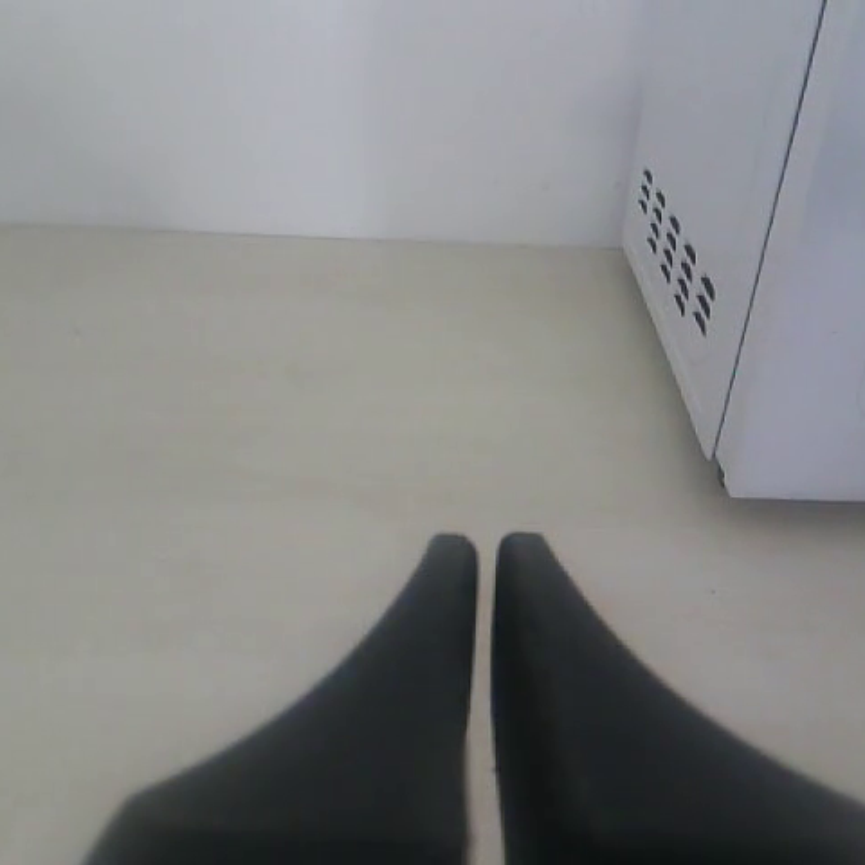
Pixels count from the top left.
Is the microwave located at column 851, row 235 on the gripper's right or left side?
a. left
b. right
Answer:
b
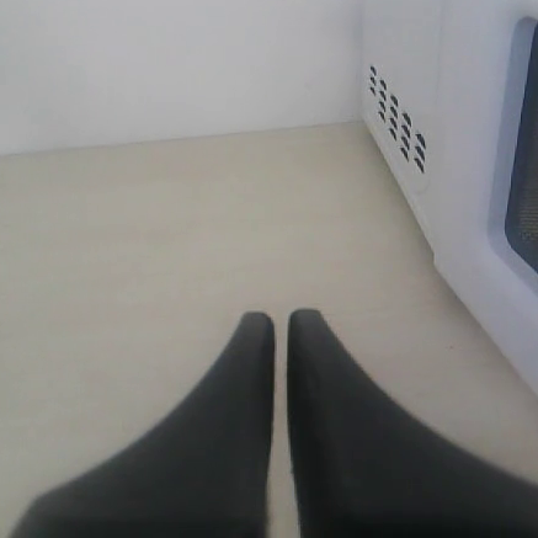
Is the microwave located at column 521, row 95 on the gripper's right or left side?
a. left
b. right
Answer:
b
